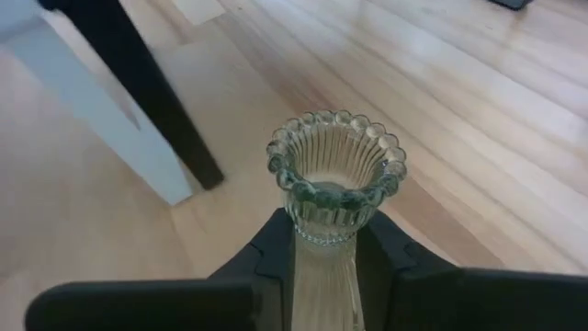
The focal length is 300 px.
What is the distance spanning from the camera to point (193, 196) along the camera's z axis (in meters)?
0.198

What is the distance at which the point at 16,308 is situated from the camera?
17.1 cm

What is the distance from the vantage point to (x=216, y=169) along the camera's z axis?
19.0 centimetres

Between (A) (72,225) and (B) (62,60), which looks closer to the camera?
(B) (62,60)

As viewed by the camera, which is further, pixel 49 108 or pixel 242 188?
pixel 49 108

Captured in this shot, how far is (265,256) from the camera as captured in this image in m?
0.067

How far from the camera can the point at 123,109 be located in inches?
5.47

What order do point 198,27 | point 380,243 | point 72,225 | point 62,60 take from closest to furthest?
point 380,243 → point 62,60 → point 72,225 → point 198,27

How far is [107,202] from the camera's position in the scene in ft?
0.673

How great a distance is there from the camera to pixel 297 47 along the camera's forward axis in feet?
0.899

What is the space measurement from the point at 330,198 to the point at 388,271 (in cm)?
2.1

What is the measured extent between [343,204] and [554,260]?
0.143 meters

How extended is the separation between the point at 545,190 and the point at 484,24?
0.166 meters

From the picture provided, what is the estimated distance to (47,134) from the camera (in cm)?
25.5

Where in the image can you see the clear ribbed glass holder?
(333, 185)

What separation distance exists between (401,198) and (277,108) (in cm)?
11.4

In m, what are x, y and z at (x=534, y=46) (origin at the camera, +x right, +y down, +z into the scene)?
(0.192, -0.095, 0.233)

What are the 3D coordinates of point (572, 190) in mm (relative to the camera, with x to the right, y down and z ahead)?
(157, 13, 165)
